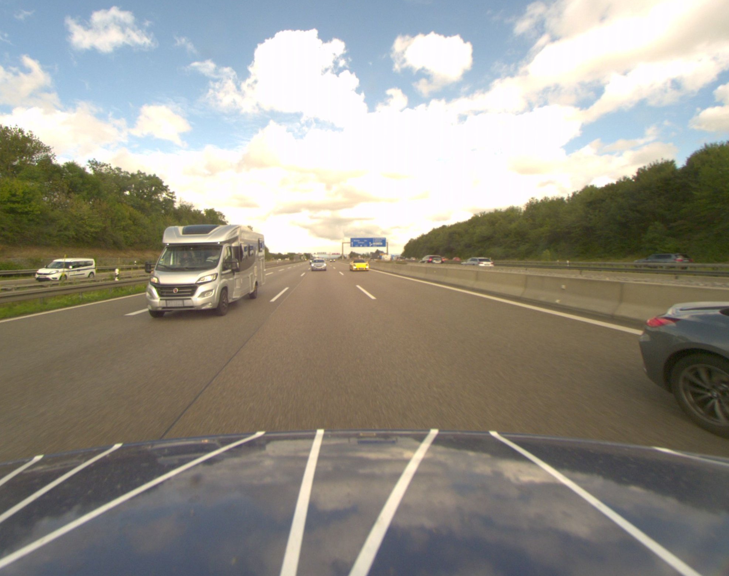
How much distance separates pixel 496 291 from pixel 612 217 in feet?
203

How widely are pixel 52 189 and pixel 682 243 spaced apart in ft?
276

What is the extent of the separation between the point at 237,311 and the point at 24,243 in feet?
114

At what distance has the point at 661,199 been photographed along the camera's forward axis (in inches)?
2232

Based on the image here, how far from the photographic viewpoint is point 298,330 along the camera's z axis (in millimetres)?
7756

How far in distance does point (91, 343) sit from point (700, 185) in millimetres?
66642

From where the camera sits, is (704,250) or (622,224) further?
(622,224)

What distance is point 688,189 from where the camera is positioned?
54.3m

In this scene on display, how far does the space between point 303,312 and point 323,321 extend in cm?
174

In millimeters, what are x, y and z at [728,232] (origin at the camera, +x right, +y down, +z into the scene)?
(43208, -6956, 46614)

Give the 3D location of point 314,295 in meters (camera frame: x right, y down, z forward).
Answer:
(-2.37, 0.30, 15.00)

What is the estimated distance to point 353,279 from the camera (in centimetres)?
2272

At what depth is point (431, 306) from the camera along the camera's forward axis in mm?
10759

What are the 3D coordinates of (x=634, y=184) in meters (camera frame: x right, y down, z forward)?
(42.95, -17.16, 59.93)

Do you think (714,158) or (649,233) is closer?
(714,158)

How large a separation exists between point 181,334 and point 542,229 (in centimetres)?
8716

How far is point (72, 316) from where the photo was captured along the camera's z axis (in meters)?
10.1

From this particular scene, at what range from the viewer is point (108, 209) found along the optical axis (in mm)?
42959

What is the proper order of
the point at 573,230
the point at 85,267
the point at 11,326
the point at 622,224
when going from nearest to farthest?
the point at 11,326
the point at 85,267
the point at 622,224
the point at 573,230

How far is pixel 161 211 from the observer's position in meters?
65.2

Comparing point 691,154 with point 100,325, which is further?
point 691,154

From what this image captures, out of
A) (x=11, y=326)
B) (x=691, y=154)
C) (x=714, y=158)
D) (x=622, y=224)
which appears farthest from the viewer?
(x=622, y=224)

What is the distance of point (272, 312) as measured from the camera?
10373mm
